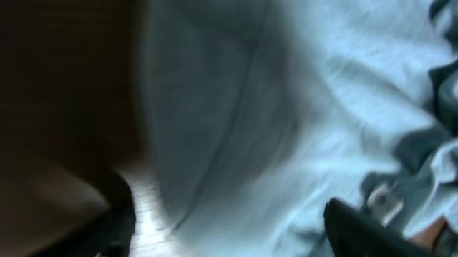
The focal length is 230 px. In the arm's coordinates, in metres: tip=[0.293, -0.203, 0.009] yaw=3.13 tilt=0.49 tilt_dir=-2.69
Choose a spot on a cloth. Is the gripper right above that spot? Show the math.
Cloth: at (287, 107)
Going straight down, the gripper lands at: (212, 191)
Error right in the picture ≈ 0.040 m
Error up in the picture ≈ 0.038 m
Picture right, in the arm's axes = (cos(yaw), sin(yaw)) = (cos(3.13), sin(3.13)) = (-1.000, 0.012)
Picture up, in the arm's axes = (-sin(yaw), cos(yaw)) = (-0.012, -1.000)
Move = error right × picture right + error up × picture up = 0.040 × (-1.000, 0.012) + 0.038 × (-0.012, -1.000) = (-0.040, -0.038) m
Target = tip + move = (0.293, -0.203) + (-0.040, -0.038) = (0.253, -0.241) m
Distance to move = √((-0.040)² + (-0.038)²) = 0.055 m
Lined up (within 0.02 m)? 0.055 ≥ 0.02, so no
